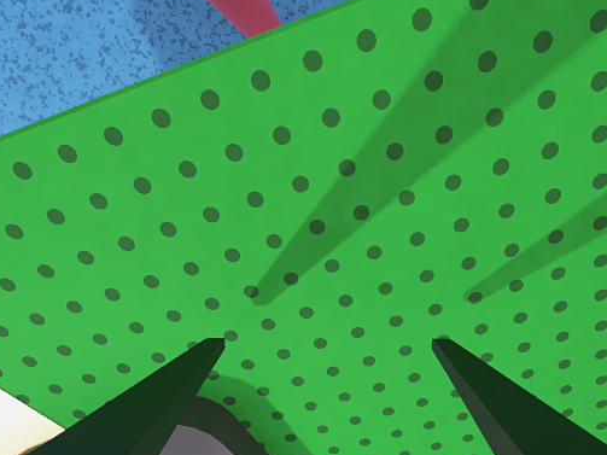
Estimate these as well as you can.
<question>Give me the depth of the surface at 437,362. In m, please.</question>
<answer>0.140 metres</answer>
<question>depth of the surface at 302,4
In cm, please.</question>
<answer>76.9 centimetres</answer>
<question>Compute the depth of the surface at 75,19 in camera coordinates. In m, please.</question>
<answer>0.827 metres</answer>
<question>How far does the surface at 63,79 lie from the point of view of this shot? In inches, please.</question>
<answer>34.6 inches</answer>
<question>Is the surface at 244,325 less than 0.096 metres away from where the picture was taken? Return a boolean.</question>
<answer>False</answer>
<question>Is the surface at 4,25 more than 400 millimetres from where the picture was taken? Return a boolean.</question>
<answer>True</answer>
